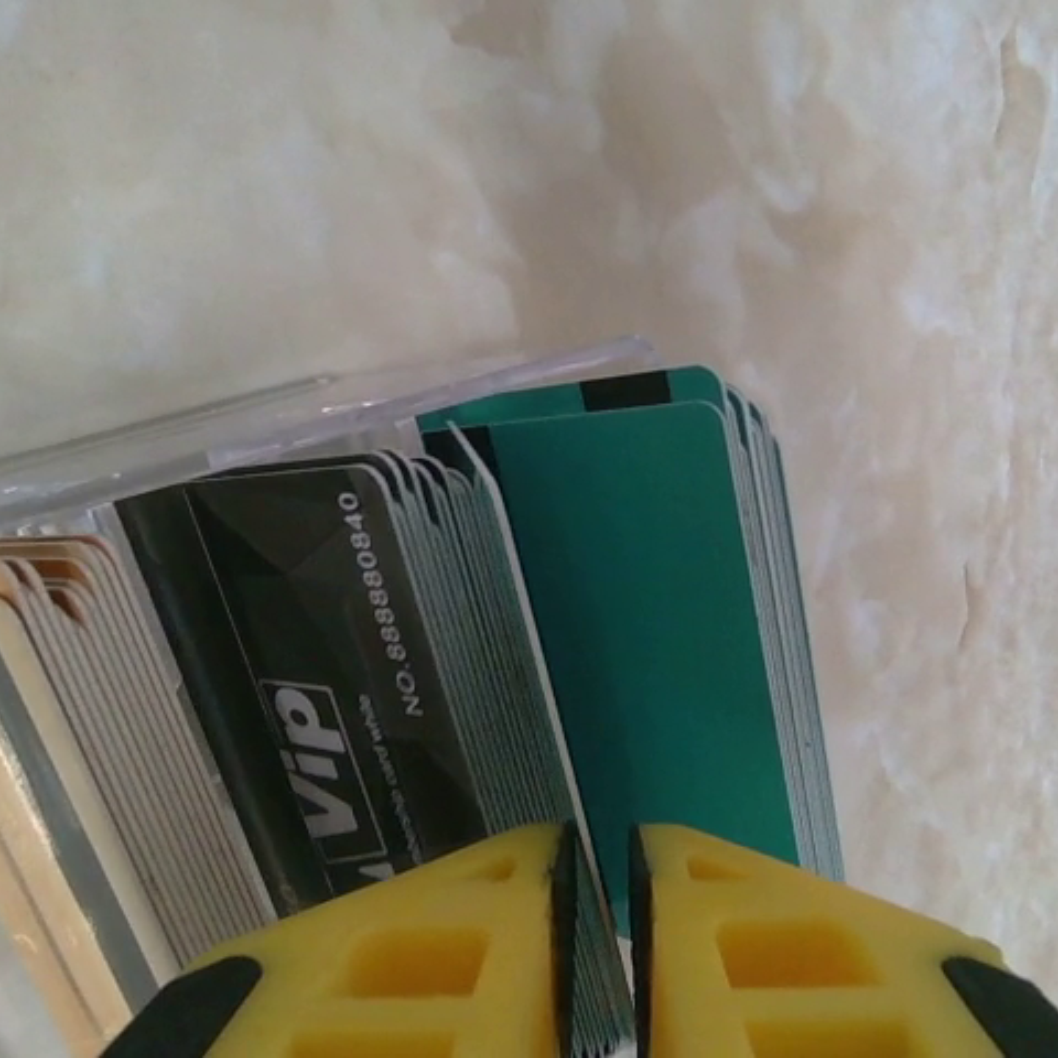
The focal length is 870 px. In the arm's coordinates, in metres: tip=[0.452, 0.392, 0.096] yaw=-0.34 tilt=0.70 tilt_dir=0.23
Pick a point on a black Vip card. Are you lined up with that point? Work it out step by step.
Black Vip card: pixel (316, 662)
Spot straight below the gripper: (534, 820)
Error right in the picture ≈ -0.021 m
Error up in the picture ≈ 0.019 m
Picture right, in the arm's axes = (cos(yaw), sin(yaw)) = (cos(-0.34), sin(-0.34)) = (0.943, -0.333)
Picture up, in the arm's axes = (-sin(yaw), cos(yaw)) = (0.333, 0.943)
Move = error right · picture right + error up · picture up = -0.021 · (0.943, -0.333) + 0.019 · (0.333, 0.943) = (-0.013, 0.025) m
Target = tip + move = (0.452, 0.392) + (-0.013, 0.025) = (0.439, 0.417) m
Distance to move = √((-0.013)² + 0.025²) = 0.028 m
Lined up (within 0.02 m)? 0.028 ≥ 0.02, so no
